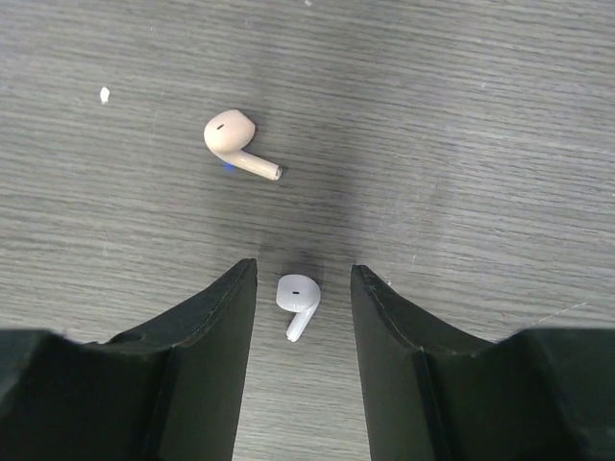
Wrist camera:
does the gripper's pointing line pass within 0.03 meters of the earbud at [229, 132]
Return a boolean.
false
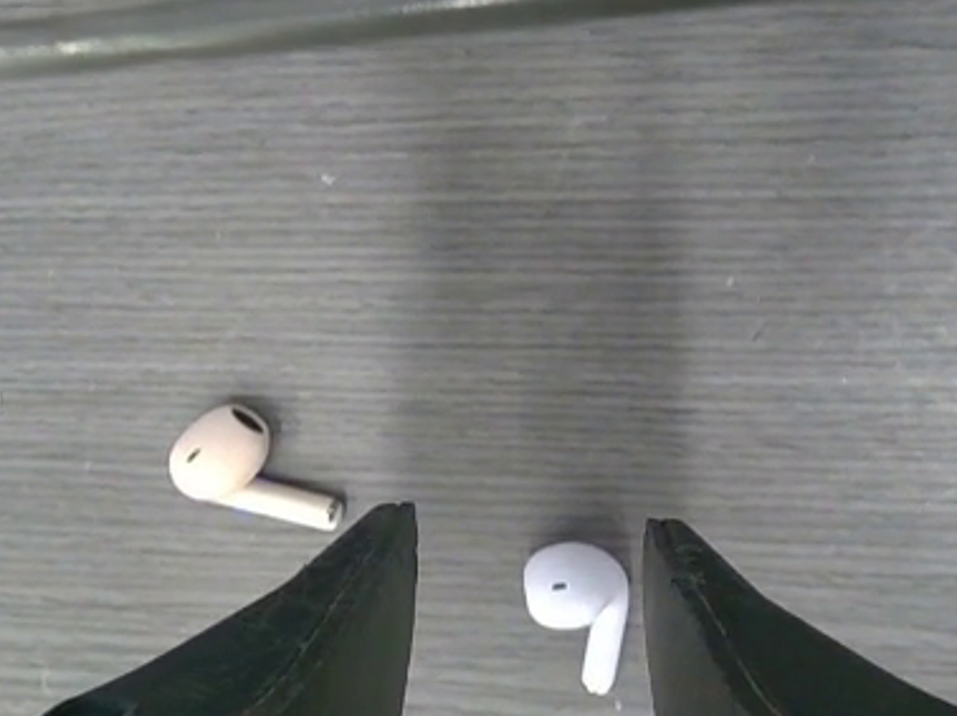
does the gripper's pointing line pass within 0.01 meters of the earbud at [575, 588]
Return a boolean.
false
